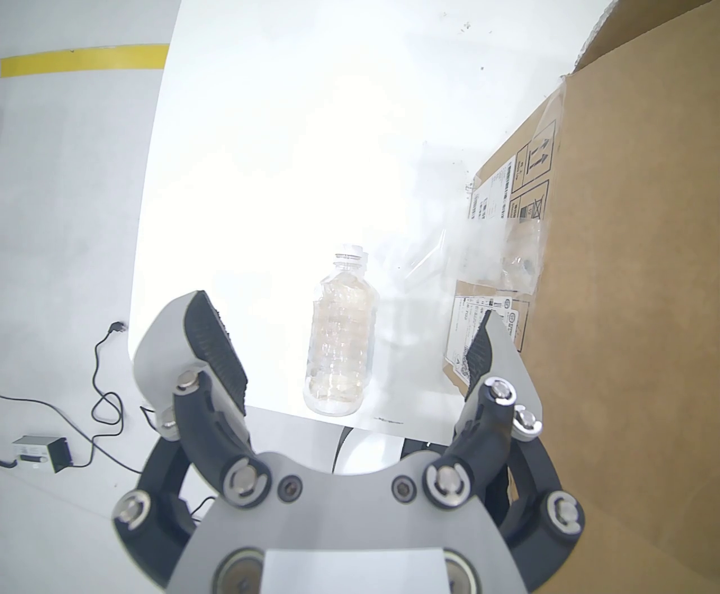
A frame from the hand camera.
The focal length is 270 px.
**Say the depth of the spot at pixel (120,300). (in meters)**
0.979 meters.

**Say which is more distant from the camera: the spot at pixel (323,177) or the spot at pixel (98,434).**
The spot at pixel (98,434), it's more distant.

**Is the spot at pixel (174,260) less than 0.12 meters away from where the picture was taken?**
No.

